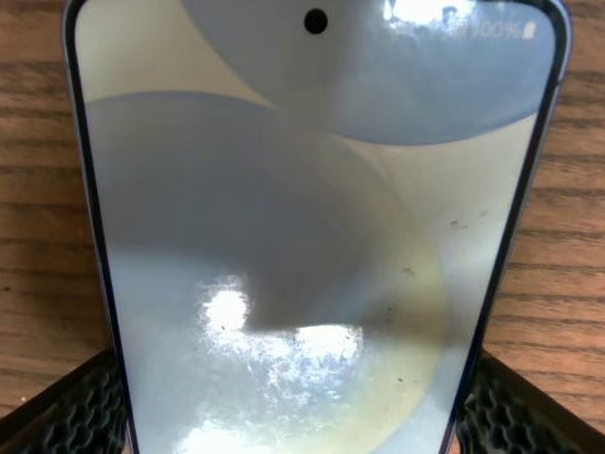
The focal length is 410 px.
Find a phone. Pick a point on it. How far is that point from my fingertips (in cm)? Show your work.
Where the fingertips would meet: pixel (273, 372), depth ≈ 9.5 cm
Phone: pixel (310, 133), depth ≈ 6.3 cm
Ahead = object depth - fingertip depth = 6.3 - 9.5 = -3.2 cm
Right of the fingertips ≈ 0.6 cm
Down from the fingertips ≈ -4.8 cm
Distance = sqrt(ahead^2 + right^2 + down^2) = sqrt((-3.2)^2 + 0.6^2 + (-4.8)^2) = 5.8 cm
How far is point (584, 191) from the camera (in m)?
0.079
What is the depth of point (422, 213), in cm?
6.8
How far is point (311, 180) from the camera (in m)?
0.066
